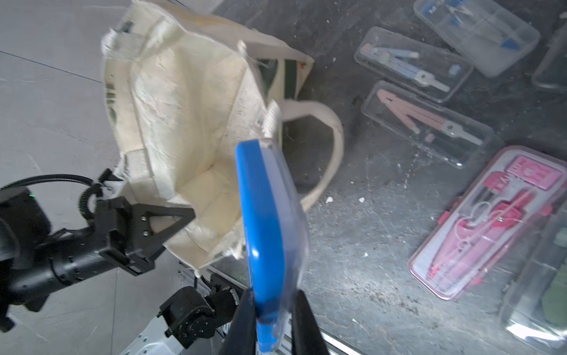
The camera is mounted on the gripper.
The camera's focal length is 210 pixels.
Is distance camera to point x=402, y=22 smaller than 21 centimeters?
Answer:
no
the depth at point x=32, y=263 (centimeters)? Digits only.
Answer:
22.5
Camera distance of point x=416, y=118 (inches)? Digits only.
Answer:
10.8
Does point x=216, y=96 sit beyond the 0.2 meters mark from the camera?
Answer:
yes
